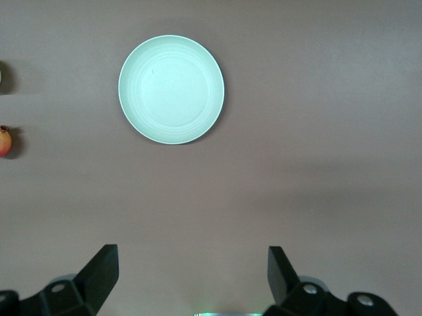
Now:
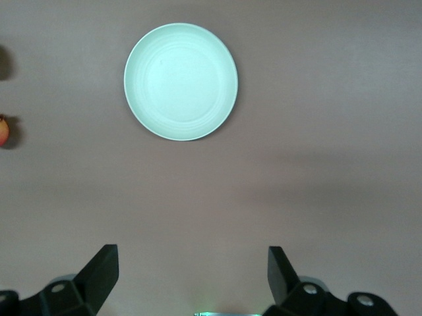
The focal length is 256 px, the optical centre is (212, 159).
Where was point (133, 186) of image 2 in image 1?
[130, 190]
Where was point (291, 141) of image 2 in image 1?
[278, 141]
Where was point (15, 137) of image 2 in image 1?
[17, 147]
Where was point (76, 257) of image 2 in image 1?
[77, 262]
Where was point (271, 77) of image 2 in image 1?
[256, 81]
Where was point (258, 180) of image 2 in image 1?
[249, 180]
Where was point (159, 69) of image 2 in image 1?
[151, 78]
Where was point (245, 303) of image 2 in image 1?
[243, 302]
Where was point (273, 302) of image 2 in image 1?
on the gripper
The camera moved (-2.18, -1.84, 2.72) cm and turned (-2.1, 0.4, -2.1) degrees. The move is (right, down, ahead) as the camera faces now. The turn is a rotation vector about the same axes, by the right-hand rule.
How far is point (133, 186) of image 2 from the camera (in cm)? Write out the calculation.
Match in image 1: (130, 190)
Lens distortion: small
With the camera's turn undone = (130, 190) rotated by (2.1, -0.4, 2.1) degrees = (127, 178)
Disparity in y = 178 - 186 = -8 px, too small to triangulate
Depth by eye ≈ 58.8 cm
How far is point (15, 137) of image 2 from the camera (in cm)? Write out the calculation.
Match in image 1: (17, 147)
Lens distortion: small
With the camera's turn undone = (17, 147) rotated by (2.1, -0.4, 2.1) degrees = (14, 130)
Disparity in y = 130 - 137 = -7 px, too small to triangulate
Depth by eye ≈ 56.5 cm
